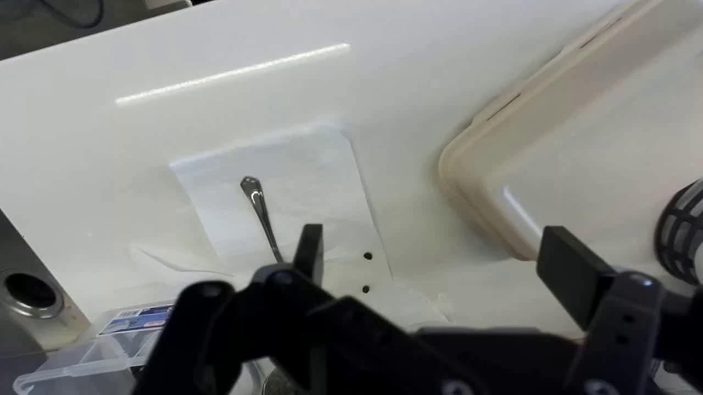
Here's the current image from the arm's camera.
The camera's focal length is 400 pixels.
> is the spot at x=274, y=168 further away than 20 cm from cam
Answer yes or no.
Yes.
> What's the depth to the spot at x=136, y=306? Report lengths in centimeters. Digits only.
50
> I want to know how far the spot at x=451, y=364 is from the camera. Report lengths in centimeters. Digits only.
7
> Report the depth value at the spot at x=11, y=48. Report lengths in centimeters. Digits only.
38
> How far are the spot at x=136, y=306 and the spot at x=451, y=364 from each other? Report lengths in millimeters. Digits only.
520
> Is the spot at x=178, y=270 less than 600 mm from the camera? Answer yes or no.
Yes.
